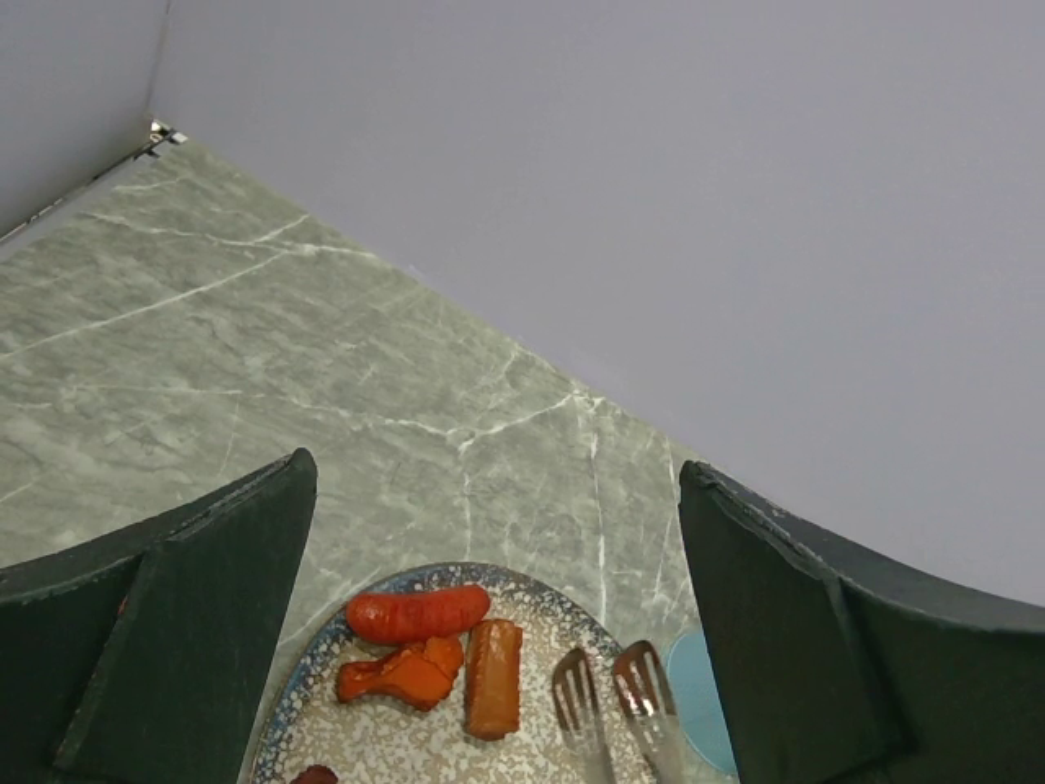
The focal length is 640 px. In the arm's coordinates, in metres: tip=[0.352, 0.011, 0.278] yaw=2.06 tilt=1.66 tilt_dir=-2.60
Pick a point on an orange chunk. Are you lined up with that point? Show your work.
Orange chunk: pixel (400, 673)
Spot straight below the gripper: (213, 755)
Error right in the image ≈ 0.074 m
Error up in the image ≈ 0.044 m
Image right, in the arm's axes = (cos(yaw), sin(yaw)) = (cos(2.06), sin(2.06)) = (-0.470, 0.883)
Image up, in the arm's axes = (-sin(yaw), cos(yaw)) = (-0.883, -0.470)
Move = error right * image right + error up * image up = 0.074 * (-0.470, 0.883) + 0.044 * (-0.883, -0.470) = (-0.074, 0.045) m
New position = tip + move = (0.352, 0.011) + (-0.074, 0.045) = (0.278, 0.056) m
Distance to move = sqrt((-0.074)^2 + 0.045^2) = 0.087 m
Lined up (within 0.02 m)? 0.087 >= 0.02, so no
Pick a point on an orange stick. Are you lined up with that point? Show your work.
Orange stick: pixel (493, 673)
Spot straight below the gripper: (213, 755)
Error right in the image ≈ 0.138 m
Error up in the image ≈ 0.062 m
Image right, in the arm's axes = (cos(yaw), sin(yaw)) = (cos(2.06), sin(2.06)) = (-0.470, 0.883)
Image up, in the arm's axes = (-sin(yaw), cos(yaw)) = (-0.883, -0.470)
Move = error right * image right + error up * image up = 0.138 * (-0.470, 0.883) + 0.062 * (-0.883, -0.470) = (-0.120, 0.093) m
New position = tip + move = (0.352, 0.011) + (-0.120, 0.093) = (0.232, 0.104) m
Distance to move = sqrt((-0.120)^2 + 0.093^2) = 0.152 m
Lined up (within 0.02 m)? 0.152 >= 0.02, so no
